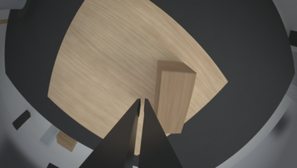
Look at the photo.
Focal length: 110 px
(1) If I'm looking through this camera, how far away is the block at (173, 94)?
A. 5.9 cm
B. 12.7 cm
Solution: B.
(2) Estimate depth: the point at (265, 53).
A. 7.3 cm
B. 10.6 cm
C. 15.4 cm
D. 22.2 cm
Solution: C.
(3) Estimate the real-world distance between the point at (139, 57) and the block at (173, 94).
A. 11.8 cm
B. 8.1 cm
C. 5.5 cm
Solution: B.
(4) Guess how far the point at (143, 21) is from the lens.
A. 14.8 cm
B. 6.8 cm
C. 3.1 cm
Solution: A.
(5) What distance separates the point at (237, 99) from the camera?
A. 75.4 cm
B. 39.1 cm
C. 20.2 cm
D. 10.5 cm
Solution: C.
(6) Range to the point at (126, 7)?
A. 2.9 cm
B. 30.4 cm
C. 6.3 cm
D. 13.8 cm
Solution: D.
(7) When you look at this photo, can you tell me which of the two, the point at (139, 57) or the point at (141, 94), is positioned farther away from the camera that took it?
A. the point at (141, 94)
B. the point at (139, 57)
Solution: A.
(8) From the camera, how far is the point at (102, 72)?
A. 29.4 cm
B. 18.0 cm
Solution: B.
